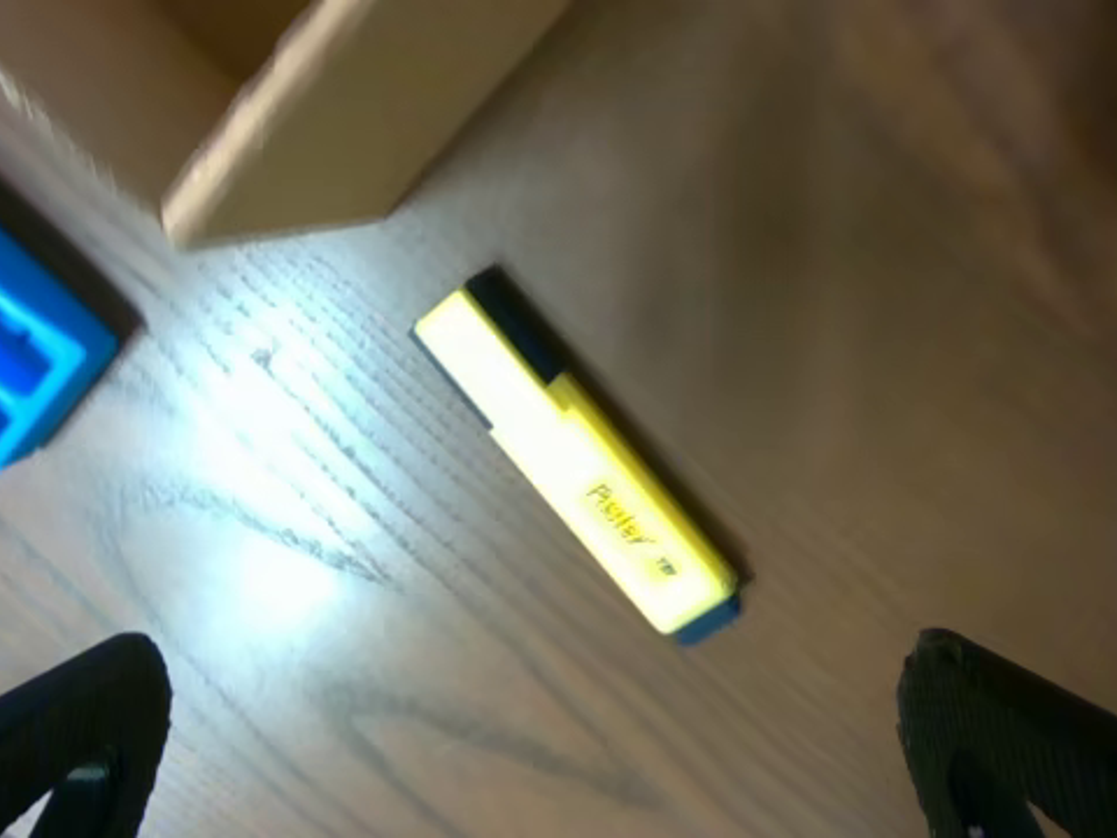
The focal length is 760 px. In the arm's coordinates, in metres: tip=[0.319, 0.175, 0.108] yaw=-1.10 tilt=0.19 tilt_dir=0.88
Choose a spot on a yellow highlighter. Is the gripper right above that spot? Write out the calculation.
Yellow highlighter: pixel (494, 350)
Spot straight below the gripper: (558, 447)
Error right in the picture ~ -0.016 m
Error up in the picture ~ 0.025 m
Picture right, in the arm's axes = (cos(yaw), sin(yaw)) = (cos(-1.10), sin(-1.10)) = (0.454, -0.891)
Picture up, in the arm's axes = (-sin(yaw), cos(yaw)) = (0.891, 0.454)
Move = error right * picture right + error up * picture up = -0.016 * (0.454, -0.891) + 0.025 * (0.891, 0.454) = (0.015, 0.026) m
New position = tip + move = (0.319, 0.175) + (0.015, 0.026) = (0.334, 0.201) m
Length of the move = sqrt(0.015**2 + 0.026**2) = 0.030 m
Lined up (within 0.02 m)? 0.030 >= 0.02, so no
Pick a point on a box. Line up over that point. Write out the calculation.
Box: pixel (266, 112)
Spot straight below the gripper: (558, 447)
Error right in the picture ~ -0.034 m
Error up in the picture ~ 0.070 m
Picture right, in the arm's axes = (cos(yaw), sin(yaw)) = (cos(-1.10), sin(-1.10)) = (0.454, -0.891)
Picture up, in the arm's axes = (-sin(yaw), cos(yaw)) = (0.891, 0.454)
Move = error right * picture right + error up * picture up = -0.034 * (0.454, -0.891) + 0.070 * (0.891, 0.454) = (0.047, 0.062) m
New position = tip + move = (0.319, 0.175) + (0.047, 0.062) = (0.366, 0.237) m
Length of the move = sqrt(0.047**2 + 0.062**2) = 0.078 m
Lined up before the move (within 0.02 m)? 0.078 >= 0.02, so no
